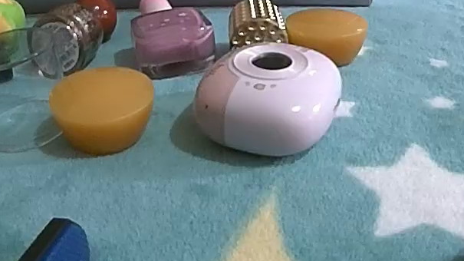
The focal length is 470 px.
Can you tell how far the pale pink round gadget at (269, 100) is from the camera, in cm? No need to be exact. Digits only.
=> 14
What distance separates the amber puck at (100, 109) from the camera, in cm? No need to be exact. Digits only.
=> 15
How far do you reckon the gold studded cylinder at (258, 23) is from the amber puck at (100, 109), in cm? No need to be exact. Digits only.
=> 8
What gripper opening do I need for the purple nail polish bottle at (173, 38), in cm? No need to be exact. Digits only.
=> 4
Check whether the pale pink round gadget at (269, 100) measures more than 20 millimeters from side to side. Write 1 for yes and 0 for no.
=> 1
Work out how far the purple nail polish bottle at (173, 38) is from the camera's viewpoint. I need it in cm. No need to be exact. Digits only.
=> 20
